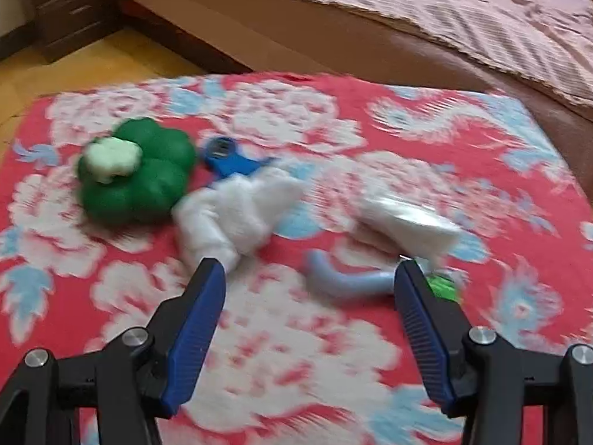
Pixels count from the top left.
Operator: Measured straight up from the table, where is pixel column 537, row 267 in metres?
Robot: Roughly 0.000 m.
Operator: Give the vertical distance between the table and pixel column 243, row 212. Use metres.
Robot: Roughly 0.038 m.
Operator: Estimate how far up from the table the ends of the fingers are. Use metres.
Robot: Roughly 0.083 m.
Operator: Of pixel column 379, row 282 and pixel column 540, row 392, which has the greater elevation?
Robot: Pixel column 540, row 392.
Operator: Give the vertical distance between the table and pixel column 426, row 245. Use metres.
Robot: Roughly 0.022 m.
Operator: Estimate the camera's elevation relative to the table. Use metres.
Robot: Roughly 0.202 m.
